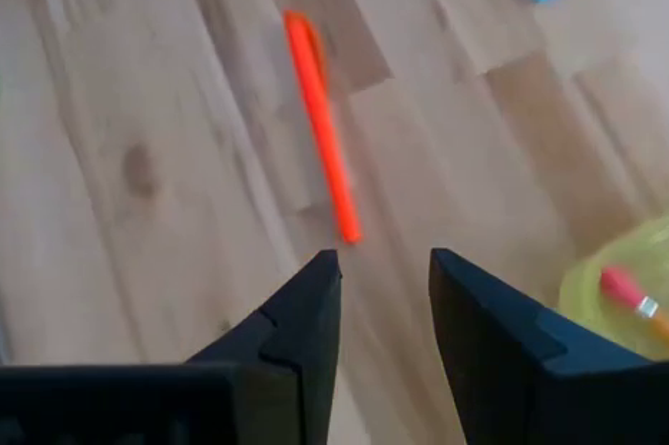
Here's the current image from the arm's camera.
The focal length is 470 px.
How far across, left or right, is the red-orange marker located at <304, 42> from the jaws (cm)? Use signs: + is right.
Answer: -3.6
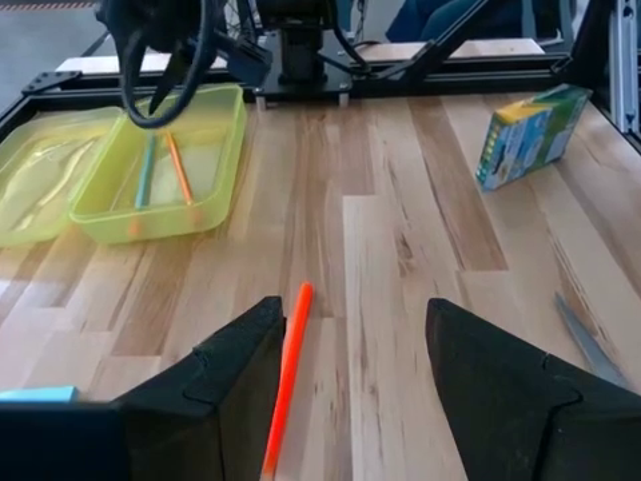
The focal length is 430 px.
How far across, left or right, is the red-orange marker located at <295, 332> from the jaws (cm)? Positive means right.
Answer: -3.1
